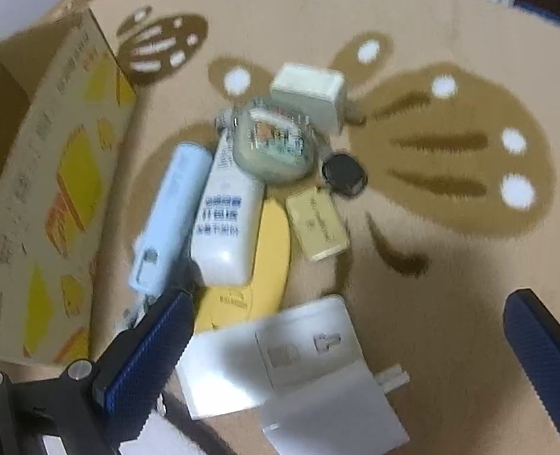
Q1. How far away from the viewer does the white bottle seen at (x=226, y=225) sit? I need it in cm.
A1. Roughly 22.6 centimeters from the viewpoint.

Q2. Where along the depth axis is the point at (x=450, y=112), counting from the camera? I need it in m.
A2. About 0.248 meters from the camera.

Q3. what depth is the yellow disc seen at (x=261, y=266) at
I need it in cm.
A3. Close to 23.1 centimeters.

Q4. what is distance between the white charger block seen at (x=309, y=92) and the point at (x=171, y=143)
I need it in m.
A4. ~0.124 meters

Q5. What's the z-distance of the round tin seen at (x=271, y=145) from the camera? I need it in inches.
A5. It's roughly 9.0 inches from the lens.

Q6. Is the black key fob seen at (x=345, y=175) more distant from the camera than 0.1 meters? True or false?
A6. true

